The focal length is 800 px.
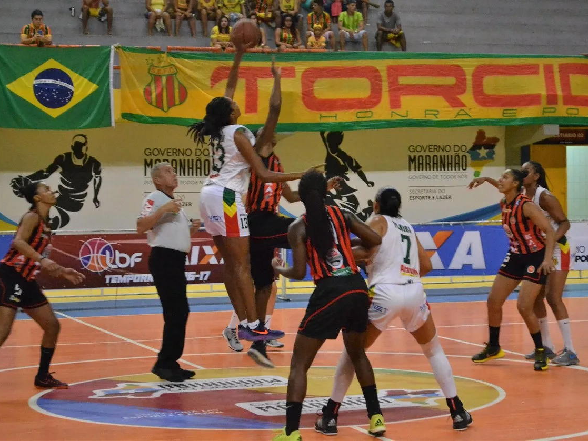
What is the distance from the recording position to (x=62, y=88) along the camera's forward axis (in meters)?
16.0

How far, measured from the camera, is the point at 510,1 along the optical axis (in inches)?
885

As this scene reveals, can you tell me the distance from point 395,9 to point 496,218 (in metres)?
6.25

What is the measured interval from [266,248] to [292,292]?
308 inches

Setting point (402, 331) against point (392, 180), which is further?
point (392, 180)

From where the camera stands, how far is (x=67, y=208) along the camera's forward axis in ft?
60.7

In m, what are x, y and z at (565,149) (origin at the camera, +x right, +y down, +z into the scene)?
(7.53, -1.97, 22.14)

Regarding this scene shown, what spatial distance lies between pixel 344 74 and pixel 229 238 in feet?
36.3

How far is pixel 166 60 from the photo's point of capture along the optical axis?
54.3 feet

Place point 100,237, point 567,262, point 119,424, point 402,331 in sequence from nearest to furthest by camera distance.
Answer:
point 119,424 < point 567,262 < point 402,331 < point 100,237

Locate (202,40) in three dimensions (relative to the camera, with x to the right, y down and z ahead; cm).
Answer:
(-222, -439, 1941)

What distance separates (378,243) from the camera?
5528 mm

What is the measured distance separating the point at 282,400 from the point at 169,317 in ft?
4.81

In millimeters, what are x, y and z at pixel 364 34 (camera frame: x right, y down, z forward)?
(1778, -4689, 20079)

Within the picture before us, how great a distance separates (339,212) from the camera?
550cm

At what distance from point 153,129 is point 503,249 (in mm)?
8662

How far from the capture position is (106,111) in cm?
1620

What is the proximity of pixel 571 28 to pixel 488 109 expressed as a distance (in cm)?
602

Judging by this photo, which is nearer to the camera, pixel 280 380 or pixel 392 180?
pixel 280 380

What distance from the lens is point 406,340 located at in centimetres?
1053

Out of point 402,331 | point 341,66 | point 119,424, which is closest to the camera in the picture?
point 119,424

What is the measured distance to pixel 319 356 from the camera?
9328 mm

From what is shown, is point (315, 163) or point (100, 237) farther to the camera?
point (315, 163)
